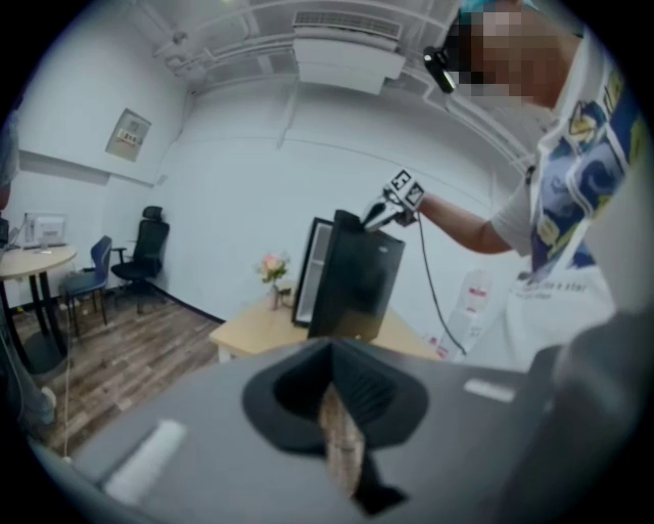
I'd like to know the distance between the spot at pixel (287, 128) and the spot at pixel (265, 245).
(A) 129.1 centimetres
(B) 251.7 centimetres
A

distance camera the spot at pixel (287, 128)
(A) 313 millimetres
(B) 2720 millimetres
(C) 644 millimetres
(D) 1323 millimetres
D

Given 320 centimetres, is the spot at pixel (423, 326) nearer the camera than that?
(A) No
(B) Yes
B

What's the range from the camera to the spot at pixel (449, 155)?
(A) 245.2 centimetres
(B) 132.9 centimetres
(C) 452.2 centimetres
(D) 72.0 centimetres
B

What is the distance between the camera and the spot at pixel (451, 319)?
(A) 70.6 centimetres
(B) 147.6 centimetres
B

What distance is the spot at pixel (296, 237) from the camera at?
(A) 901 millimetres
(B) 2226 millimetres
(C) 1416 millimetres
C

